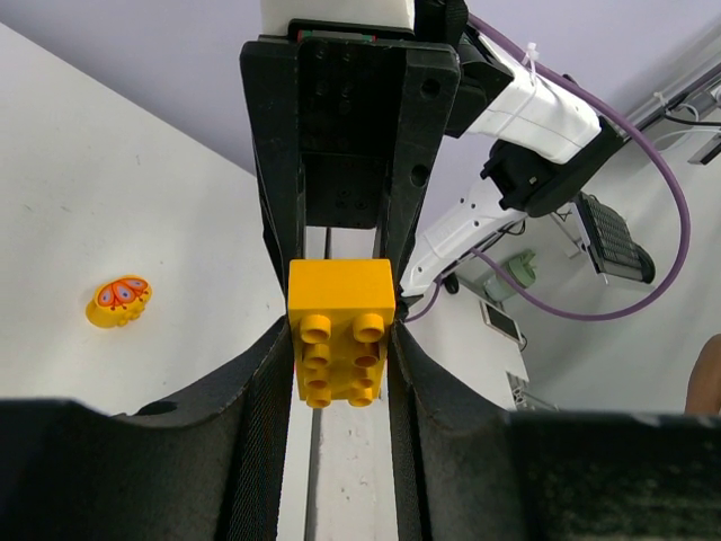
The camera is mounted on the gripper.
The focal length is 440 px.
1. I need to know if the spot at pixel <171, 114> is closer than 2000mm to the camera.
yep
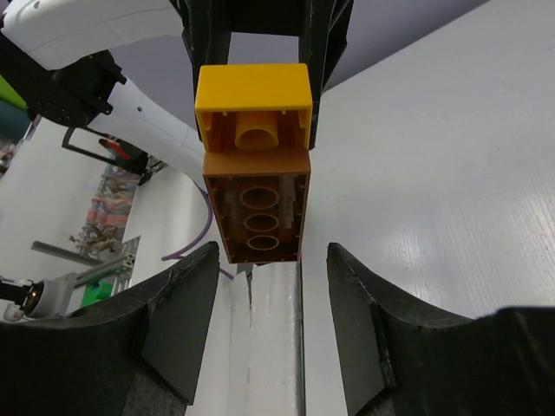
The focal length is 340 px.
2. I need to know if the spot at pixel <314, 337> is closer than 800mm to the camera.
yep
